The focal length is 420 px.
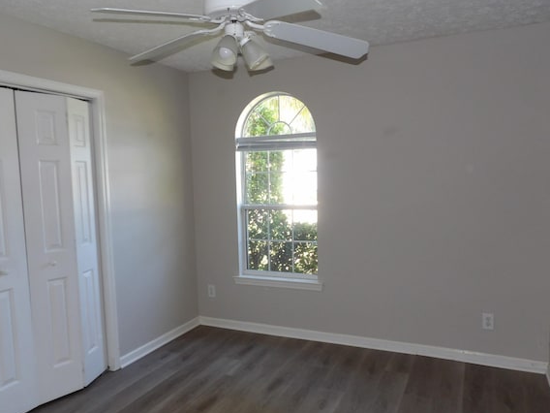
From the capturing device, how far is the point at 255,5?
1553 mm

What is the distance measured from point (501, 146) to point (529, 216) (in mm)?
545

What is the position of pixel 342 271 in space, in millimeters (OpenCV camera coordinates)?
(589, 573, 3700)

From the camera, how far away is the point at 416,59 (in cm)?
332

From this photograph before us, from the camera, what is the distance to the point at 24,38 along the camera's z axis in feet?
8.79

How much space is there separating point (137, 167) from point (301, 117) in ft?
4.99

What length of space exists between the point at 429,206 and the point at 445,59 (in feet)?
3.69

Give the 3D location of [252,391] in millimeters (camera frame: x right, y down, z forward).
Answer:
(-163, 1314, 2996)

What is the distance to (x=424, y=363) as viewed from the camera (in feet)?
10.9

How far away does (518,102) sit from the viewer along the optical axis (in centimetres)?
306

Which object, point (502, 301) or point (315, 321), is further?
point (315, 321)

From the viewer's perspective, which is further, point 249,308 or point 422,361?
point 249,308

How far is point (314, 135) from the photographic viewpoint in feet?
12.4

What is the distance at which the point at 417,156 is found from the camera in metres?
3.37

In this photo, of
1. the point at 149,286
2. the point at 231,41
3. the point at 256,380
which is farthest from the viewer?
the point at 149,286

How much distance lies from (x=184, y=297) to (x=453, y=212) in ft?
8.51

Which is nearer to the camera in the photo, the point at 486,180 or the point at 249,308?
the point at 486,180

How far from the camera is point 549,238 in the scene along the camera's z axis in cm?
303

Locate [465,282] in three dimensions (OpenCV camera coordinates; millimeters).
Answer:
(1478, 591, 3289)

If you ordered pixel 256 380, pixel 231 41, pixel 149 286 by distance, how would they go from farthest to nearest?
pixel 149 286
pixel 256 380
pixel 231 41

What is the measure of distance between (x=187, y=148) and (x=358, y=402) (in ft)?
9.01

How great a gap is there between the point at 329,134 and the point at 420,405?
2.17 meters

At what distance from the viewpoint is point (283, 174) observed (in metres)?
4.03
